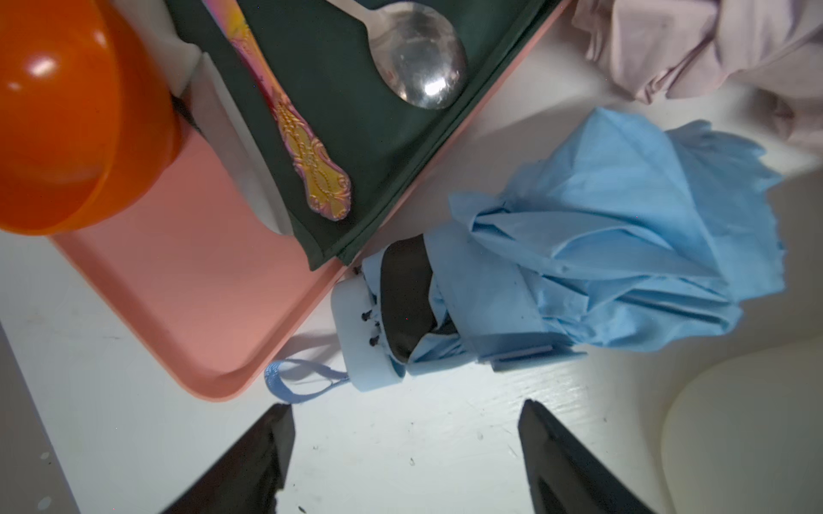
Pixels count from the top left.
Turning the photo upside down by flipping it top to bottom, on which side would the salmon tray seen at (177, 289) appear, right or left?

left

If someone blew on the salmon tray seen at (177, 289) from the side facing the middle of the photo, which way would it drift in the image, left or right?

left

